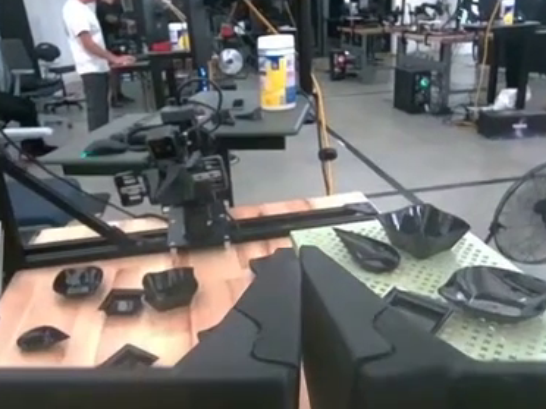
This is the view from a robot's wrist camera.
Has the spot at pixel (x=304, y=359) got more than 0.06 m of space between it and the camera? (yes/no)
yes
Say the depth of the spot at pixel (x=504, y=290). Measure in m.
around 0.48 m
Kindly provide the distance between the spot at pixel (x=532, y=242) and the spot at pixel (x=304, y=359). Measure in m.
around 2.36 m
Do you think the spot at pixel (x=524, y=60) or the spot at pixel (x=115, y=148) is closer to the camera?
the spot at pixel (x=115, y=148)
